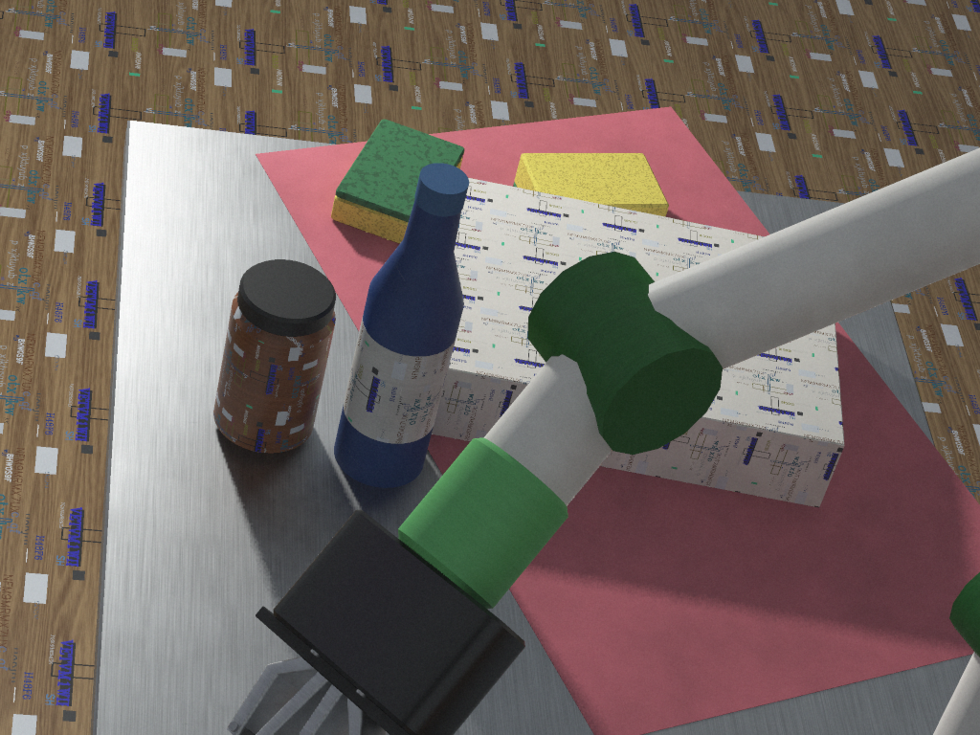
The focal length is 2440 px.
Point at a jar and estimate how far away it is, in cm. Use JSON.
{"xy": [275, 356], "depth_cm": 151.8}
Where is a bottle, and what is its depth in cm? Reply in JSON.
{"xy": [406, 341], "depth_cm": 149.6}
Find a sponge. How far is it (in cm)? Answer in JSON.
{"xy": [389, 179], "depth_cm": 177.8}
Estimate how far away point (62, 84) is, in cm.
335.4
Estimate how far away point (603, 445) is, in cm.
107.5
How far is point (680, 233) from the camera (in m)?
1.746
